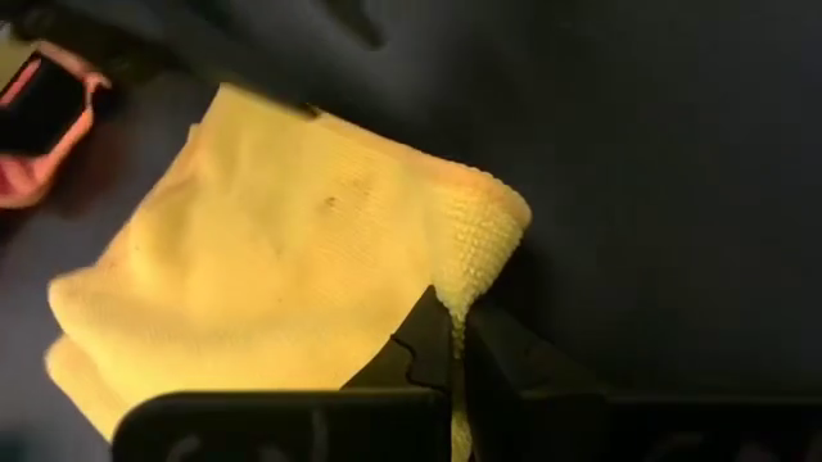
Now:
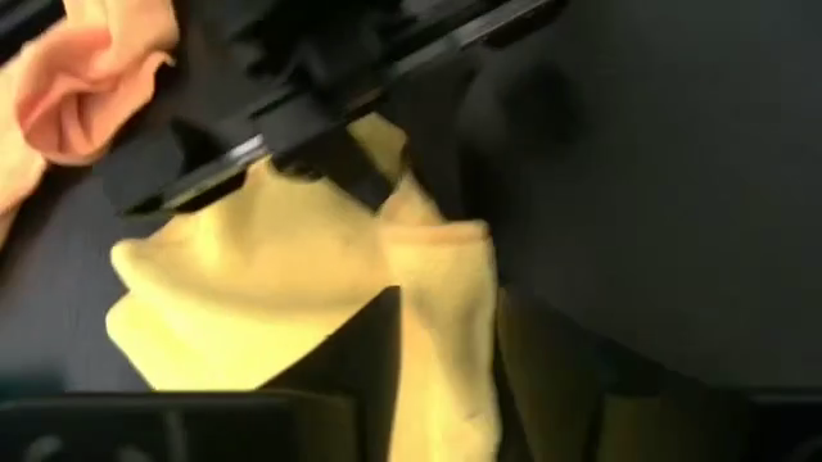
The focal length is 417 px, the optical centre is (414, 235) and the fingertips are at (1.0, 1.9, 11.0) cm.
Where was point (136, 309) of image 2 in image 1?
[73, 349]
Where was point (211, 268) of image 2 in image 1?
[143, 296]
